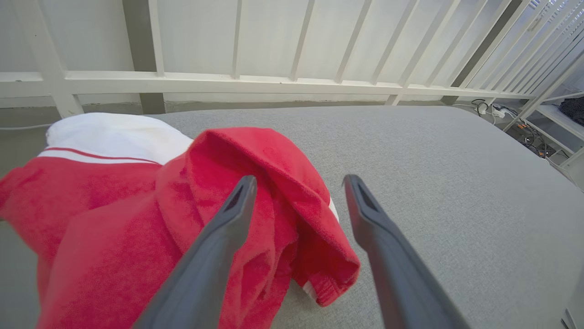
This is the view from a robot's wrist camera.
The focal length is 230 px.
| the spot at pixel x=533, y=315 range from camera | 19.8 centimeters. |
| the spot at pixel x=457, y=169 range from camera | 35.1 centimeters. |
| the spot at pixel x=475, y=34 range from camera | 101.1 centimeters. |
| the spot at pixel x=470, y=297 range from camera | 19.2 centimeters. |
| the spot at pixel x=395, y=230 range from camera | 7.6 centimeters. |
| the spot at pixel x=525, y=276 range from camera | 23.2 centimeters. |
